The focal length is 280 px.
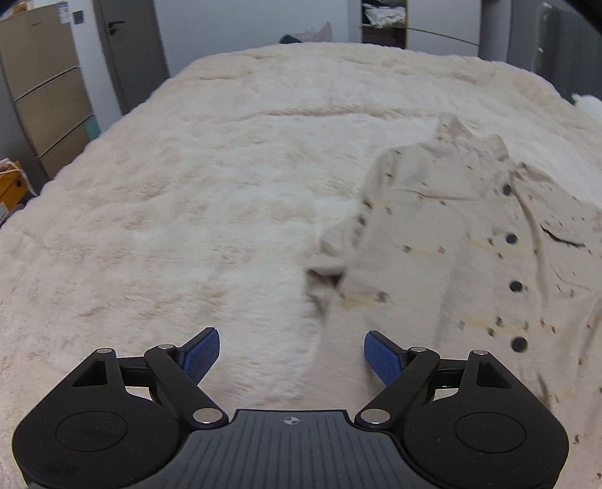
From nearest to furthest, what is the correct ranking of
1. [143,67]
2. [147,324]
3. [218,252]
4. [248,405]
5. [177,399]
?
1. [177,399]
2. [248,405]
3. [147,324]
4. [218,252]
5. [143,67]

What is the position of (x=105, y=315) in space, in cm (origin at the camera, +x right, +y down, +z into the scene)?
(-16.9, 4.4, 21.3)

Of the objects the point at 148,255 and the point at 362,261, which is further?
the point at 148,255

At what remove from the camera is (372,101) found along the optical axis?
19.37 inches

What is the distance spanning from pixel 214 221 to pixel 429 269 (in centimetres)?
21.4

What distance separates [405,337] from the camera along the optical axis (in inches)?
6.16

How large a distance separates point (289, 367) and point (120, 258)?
210 millimetres

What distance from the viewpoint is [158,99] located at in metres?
0.68

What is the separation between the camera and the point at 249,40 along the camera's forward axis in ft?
5.50

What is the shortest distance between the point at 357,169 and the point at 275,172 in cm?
10.5

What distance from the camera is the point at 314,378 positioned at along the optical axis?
0.528 ft

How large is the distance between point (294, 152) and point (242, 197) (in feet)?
0.39

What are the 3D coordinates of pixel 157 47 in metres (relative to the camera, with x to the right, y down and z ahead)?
(-1.169, -1.910, 1.669)

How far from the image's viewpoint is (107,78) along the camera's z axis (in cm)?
126.4

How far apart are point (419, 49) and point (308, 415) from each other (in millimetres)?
2142

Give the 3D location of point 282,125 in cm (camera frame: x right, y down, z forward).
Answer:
(-1.5, -23.9, 43.1)

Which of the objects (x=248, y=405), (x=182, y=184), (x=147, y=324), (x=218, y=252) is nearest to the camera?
(x=248, y=405)

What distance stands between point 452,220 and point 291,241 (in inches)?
6.10

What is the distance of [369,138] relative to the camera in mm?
390

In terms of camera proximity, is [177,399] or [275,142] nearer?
[177,399]

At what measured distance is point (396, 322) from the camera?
16.5 centimetres

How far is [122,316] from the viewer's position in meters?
0.21

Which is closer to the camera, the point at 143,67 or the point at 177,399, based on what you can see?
the point at 177,399
